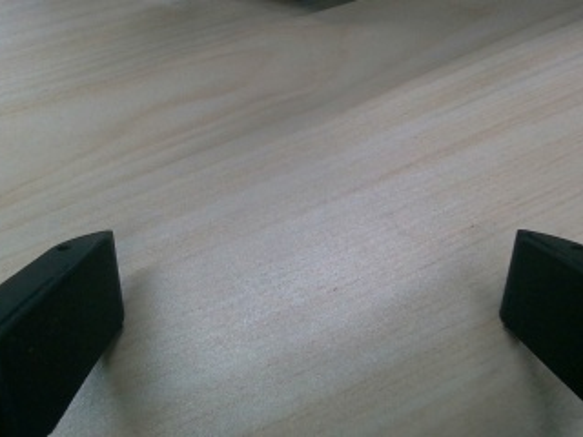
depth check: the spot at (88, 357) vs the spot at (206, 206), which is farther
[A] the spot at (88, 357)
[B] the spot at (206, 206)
B
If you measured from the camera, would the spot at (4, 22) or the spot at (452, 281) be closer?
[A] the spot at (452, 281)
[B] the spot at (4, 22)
A
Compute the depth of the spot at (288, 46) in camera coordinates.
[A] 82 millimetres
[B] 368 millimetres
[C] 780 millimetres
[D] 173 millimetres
D
